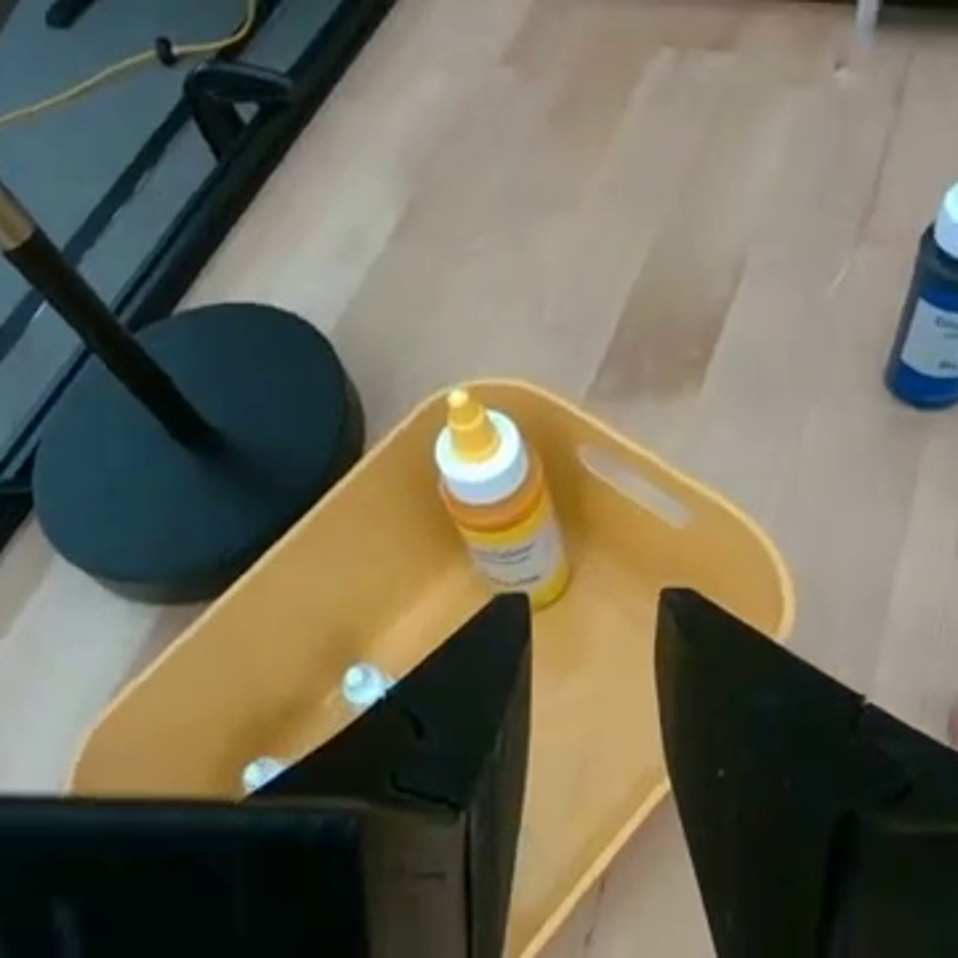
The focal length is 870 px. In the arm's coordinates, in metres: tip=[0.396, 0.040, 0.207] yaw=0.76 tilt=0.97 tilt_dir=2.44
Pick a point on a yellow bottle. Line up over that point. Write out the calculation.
Yellow bottle: pixel (496, 501)
Spot straight below the gripper: (629, 911)
Offset right in the picture ~ -0.030 m
Offset up in the picture ~ 0.104 m
Picture right, in the arm's axes = (cos(yaw), sin(yaw)) = (cos(0.76), sin(0.76)) = (0.725, 0.689)
Picture up, in the arm's axes = (-sin(yaw), cos(yaw)) = (-0.689, 0.725)
Move = offset right * picture right + offset up * picture up = -0.030 * (0.725, 0.689) + 0.104 * (-0.689, 0.725) = (-0.093, 0.055) m
Target = tip + move = (0.396, 0.040) + (-0.093, 0.055) = (0.303, 0.095) m
Distance to move = sqrt((-0.093)**2 + 0.055**2) = 0.108 m
Already lined up (within 0.02 m)? 0.108 >= 0.02, so no
